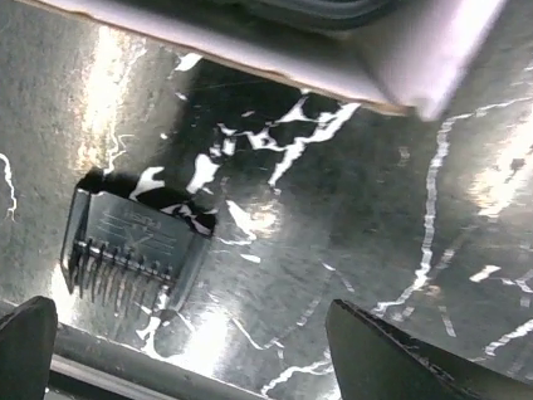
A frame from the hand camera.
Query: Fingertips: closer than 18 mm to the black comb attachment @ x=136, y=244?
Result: No.
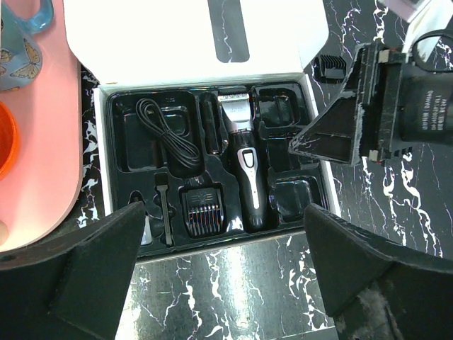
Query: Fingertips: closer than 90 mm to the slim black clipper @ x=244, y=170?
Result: No.
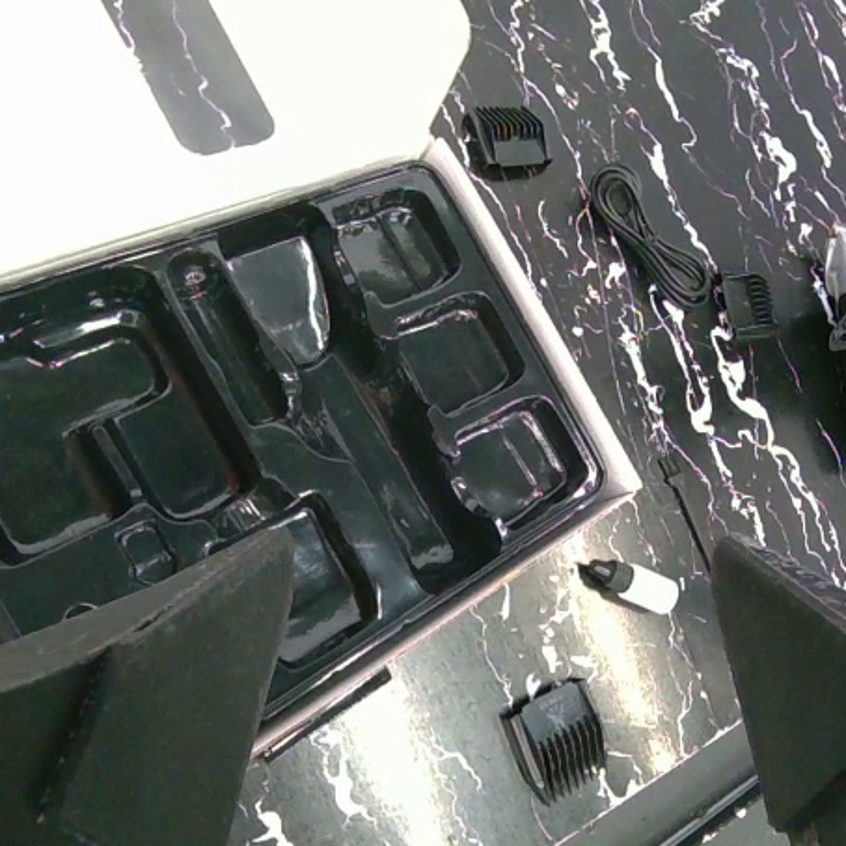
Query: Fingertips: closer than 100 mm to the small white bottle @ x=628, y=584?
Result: No.
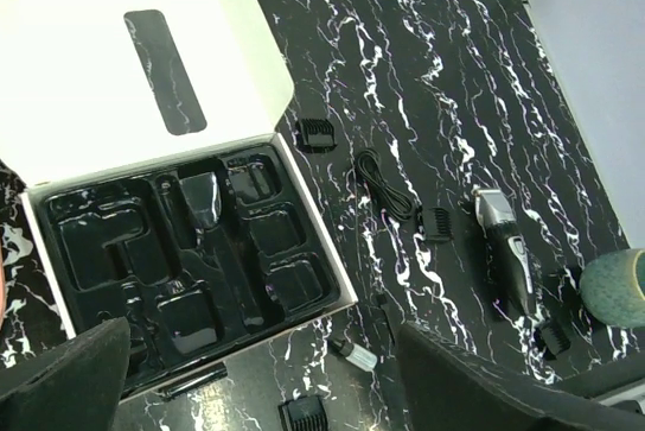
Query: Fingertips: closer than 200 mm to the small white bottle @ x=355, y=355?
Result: No.
